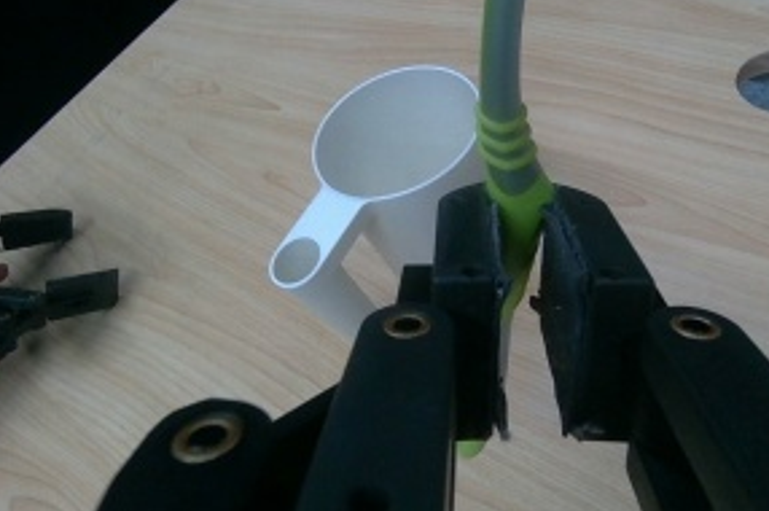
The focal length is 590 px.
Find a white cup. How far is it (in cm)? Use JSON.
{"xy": [393, 141], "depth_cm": 28.7}
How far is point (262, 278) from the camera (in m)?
0.348
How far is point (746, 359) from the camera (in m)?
0.066
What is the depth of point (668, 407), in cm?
6.6
